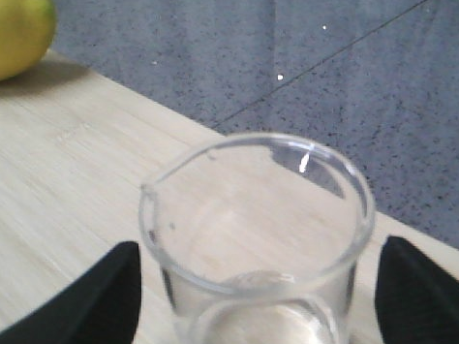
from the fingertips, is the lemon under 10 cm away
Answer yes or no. no
